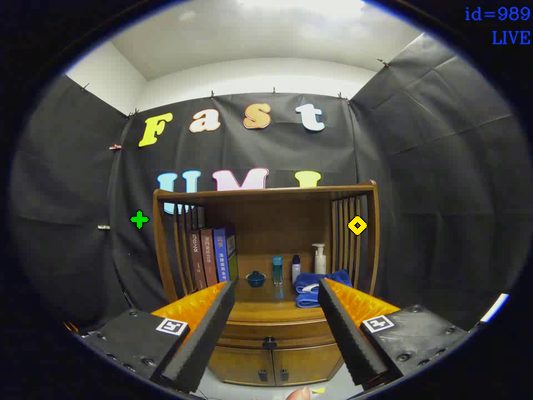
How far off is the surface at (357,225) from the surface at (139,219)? 1299 mm
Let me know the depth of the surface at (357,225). 491 mm
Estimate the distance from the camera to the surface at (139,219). 1054 mm
